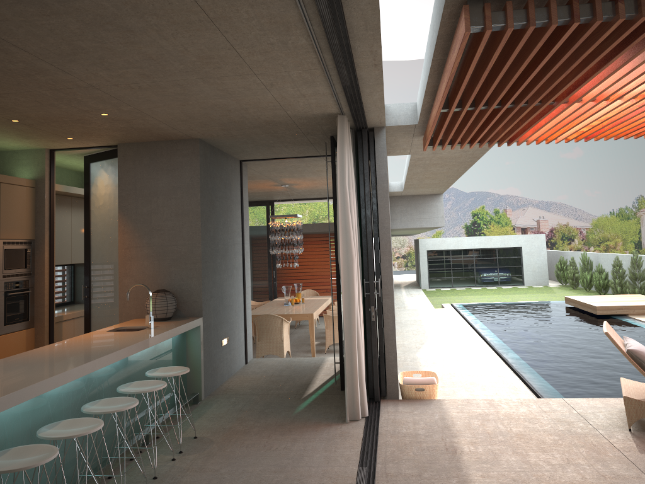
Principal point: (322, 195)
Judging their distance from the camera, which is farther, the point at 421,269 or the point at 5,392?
the point at 421,269

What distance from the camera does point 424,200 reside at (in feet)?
51.4

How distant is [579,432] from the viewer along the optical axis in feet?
15.6

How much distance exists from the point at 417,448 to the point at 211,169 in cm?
398

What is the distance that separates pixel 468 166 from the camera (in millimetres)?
9903

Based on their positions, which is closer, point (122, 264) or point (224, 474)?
point (224, 474)

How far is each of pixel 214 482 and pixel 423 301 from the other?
68.2 ft

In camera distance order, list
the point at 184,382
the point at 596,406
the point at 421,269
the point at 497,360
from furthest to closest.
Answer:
1. the point at 421,269
2. the point at 497,360
3. the point at 184,382
4. the point at 596,406

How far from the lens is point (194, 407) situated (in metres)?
5.90

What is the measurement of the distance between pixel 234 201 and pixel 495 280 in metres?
25.5

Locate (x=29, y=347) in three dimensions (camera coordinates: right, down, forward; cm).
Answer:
(-338, 176, 642)

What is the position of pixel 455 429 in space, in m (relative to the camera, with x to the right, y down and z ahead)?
(1.18, 2.08, 4.95)

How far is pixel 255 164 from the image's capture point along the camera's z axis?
8.73 meters

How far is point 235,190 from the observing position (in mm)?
7927

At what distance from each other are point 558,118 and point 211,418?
4.49 m

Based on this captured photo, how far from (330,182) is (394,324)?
5888mm

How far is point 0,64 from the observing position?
3.74 metres

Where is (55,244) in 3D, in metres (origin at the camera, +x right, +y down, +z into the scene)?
(-3.27, 0.60, 6.81)

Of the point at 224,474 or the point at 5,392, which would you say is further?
the point at 224,474

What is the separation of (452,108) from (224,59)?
1.98 meters

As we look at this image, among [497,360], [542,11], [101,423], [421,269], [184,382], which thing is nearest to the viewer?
[542,11]

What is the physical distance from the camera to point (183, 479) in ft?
13.3

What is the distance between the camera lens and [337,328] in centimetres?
1000
